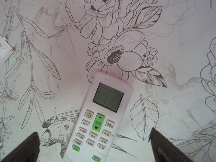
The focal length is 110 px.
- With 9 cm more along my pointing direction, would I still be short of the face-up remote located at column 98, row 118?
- No
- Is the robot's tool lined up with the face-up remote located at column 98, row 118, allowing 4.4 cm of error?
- Yes
